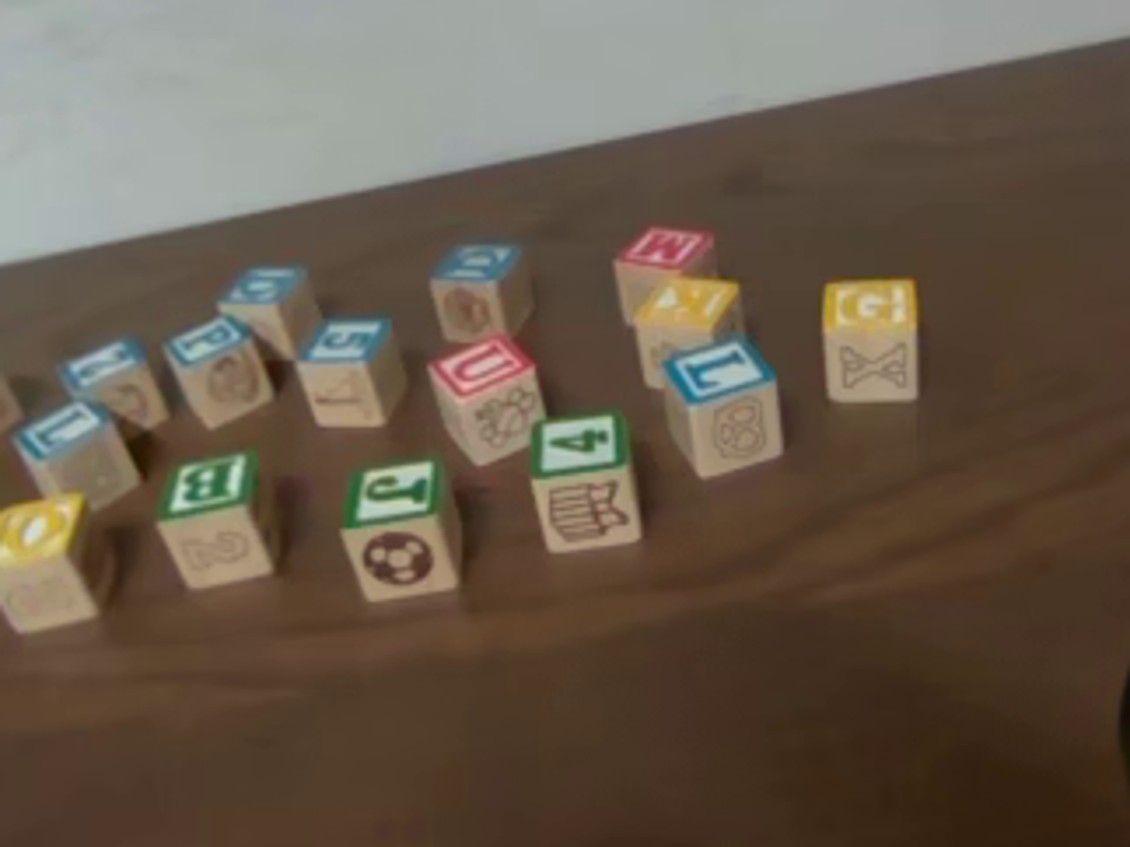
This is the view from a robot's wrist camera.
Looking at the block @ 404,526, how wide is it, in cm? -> About 3.4 centimeters.
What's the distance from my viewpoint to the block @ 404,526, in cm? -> Somewhere near 33.7 centimeters.
